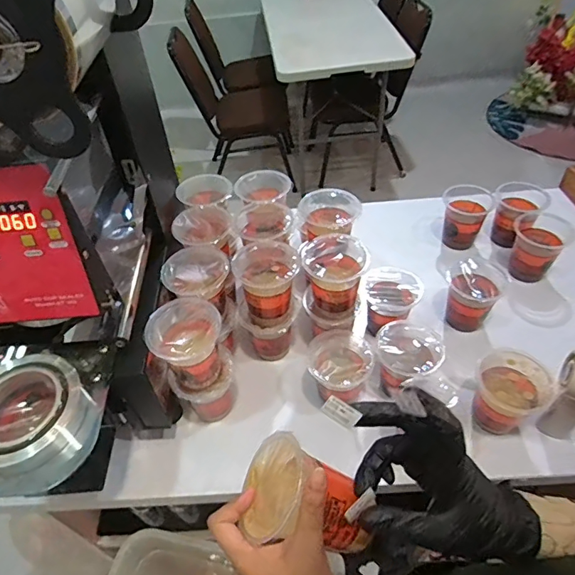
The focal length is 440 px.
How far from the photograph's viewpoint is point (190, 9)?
2.32 meters

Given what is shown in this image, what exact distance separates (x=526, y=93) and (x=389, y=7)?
2.894 feet

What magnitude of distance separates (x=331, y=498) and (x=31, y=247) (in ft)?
1.21

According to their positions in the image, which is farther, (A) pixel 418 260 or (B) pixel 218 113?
(B) pixel 218 113

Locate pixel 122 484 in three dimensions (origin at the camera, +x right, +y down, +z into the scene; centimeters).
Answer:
(-22.8, 27.1, 60.6)

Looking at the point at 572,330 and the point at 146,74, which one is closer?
the point at 146,74

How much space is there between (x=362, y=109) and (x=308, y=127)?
0.32 m

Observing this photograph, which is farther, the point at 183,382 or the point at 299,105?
the point at 299,105

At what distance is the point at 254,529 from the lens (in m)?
0.38

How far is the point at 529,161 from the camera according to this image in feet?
8.41

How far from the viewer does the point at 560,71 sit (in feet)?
7.46

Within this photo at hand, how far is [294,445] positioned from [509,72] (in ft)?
8.92

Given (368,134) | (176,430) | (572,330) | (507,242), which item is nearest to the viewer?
(176,430)

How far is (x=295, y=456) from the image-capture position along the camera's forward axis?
15.26 inches

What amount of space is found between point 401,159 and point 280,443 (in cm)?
224.2

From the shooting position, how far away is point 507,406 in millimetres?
556

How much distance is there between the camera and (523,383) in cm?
58.3

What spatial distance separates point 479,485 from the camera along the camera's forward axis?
0.36m

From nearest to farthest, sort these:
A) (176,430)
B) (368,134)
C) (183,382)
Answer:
(183,382) < (176,430) < (368,134)

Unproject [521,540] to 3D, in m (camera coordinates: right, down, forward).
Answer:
(0.175, 0.189, 0.345)

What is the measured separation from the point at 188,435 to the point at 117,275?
0.835 ft

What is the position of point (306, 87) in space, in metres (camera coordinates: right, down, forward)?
(0.088, -0.948, 2.085)

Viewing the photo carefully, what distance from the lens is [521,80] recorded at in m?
2.42
